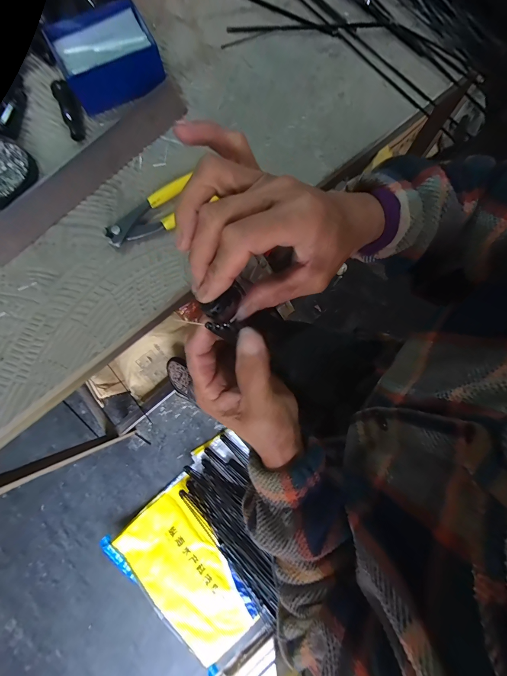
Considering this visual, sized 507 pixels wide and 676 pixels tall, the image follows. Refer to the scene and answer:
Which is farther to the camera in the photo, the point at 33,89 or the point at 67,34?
the point at 33,89

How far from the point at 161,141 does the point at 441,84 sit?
0.373m

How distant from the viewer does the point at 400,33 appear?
0.375 m

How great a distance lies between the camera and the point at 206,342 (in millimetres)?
184

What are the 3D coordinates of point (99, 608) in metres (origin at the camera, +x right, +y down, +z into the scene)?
(-0.540, 0.949, 1.032)

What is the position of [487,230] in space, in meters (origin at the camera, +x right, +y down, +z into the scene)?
(0.199, -0.092, 0.234)

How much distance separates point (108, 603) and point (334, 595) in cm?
123.5

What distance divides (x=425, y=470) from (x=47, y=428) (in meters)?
1.288

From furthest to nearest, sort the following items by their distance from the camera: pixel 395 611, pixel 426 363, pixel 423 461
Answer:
pixel 426 363 > pixel 423 461 > pixel 395 611

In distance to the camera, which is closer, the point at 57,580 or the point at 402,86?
the point at 402,86

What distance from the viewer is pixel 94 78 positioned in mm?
324

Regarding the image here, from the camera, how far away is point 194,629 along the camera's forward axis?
0.985m

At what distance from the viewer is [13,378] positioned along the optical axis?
30.1 centimetres

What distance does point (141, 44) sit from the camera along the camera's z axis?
0.341m

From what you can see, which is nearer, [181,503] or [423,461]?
[423,461]

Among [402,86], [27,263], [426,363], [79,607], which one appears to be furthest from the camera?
[79,607]

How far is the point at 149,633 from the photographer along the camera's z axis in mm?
1019

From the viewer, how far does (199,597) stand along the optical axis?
3.295ft

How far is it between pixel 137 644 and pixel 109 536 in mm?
383

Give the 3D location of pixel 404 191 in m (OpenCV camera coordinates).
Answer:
(0.117, -0.114, 0.214)

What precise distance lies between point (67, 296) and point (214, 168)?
256 millimetres

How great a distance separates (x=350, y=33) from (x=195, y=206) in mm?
443

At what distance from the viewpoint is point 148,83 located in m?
0.349
